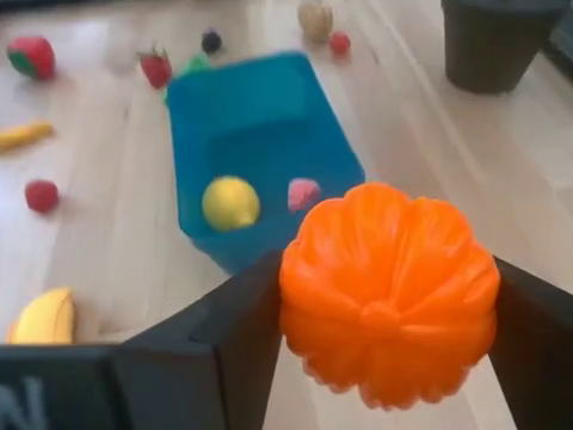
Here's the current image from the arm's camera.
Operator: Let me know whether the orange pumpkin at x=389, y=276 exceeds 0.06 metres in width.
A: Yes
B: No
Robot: B
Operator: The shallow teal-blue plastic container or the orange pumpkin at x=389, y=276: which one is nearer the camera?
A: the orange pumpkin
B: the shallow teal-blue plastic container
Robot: A
